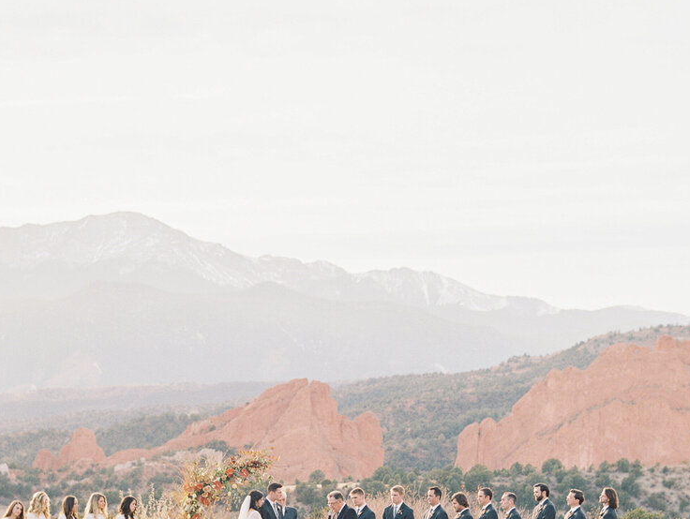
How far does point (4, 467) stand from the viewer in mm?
47239

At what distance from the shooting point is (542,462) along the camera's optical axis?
4828cm

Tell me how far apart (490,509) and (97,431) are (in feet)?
206

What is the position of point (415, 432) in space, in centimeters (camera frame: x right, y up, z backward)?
(438, -1072, -6341)

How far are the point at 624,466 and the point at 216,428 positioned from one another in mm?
23112

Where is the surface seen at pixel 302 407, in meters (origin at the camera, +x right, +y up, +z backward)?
(-2.13, -7.39, -51.11)

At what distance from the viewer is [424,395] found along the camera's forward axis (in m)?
73.6

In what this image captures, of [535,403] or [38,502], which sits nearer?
[38,502]

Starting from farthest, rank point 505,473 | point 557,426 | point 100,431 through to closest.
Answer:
point 100,431 → point 557,426 → point 505,473

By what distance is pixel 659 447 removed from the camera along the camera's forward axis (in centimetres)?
4721

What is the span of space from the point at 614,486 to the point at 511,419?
15905mm

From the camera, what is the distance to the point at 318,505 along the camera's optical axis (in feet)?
103

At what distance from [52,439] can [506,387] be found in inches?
1276

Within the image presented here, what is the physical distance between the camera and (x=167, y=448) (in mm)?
52178

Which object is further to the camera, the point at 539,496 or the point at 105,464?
the point at 105,464

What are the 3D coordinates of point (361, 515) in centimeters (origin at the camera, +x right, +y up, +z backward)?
(25, -388, -1540)

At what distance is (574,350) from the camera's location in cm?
7819

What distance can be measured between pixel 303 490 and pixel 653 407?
2202 centimetres

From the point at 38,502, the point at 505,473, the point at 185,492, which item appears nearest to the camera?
the point at 38,502

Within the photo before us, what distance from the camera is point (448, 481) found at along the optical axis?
3931 centimetres

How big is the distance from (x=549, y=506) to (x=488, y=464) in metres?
37.4

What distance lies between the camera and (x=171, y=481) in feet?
145

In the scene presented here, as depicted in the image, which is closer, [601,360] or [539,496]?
[539,496]
